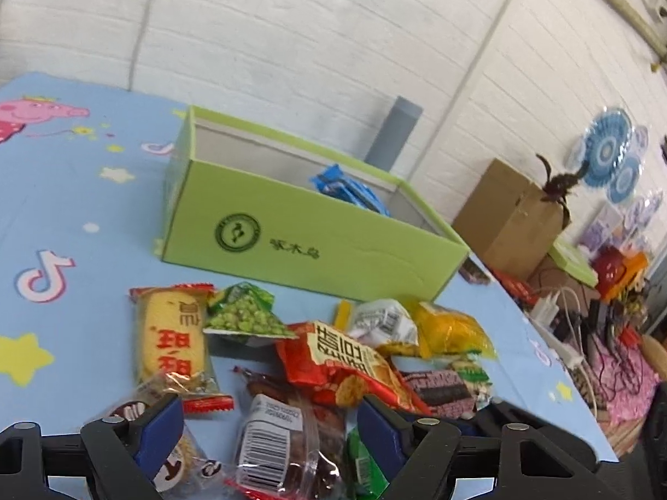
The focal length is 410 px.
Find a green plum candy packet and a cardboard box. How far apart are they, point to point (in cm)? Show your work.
Green plum candy packet: pixel (239, 311), depth ≈ 25.5 cm
Cardboard box: pixel (245, 210), depth ≈ 30.2 cm
Offset across the image ≈ 7.5 cm
Depth offset = 30.2 − 25.5 = 4.7 cm
Total distance = √(offset across the image² + depth offset²) = √(7.5² + 4.7²) = 8.9 cm
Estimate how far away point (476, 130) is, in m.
0.86
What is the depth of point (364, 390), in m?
0.25
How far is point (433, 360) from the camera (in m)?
0.35
